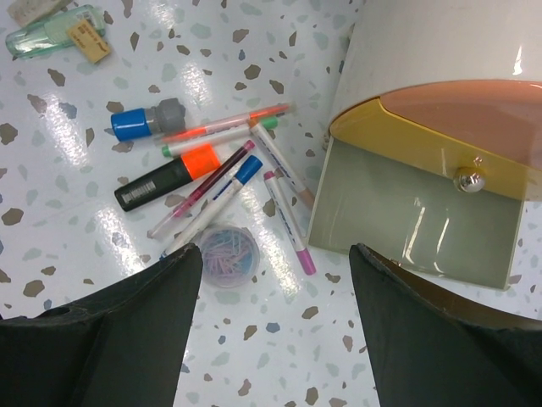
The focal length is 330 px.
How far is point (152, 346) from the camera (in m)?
0.091
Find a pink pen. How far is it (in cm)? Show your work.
Location: (181, 209)
Opposite edges: (150, 237), (253, 143)
Apparent span = √((253 - 150)² + (237 - 143)²) = 139 px
Real span ≈ 14.4 cm
Depth = focal length × real span / apparent span = 330 × 14.4 / 139 = 34.2 cm
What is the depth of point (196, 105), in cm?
34.6
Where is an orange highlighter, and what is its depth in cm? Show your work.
Location: (217, 126)
Opposite edges: (163, 141), (289, 105)
Apparent span = √((289 - 163)² + (141 - 105)²) = 131 px
Real span ≈ 13.8 cm
Depth = focal length × real span / apparent span = 330 × 13.8 / 131 = 34.8 cm
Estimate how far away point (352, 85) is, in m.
0.238
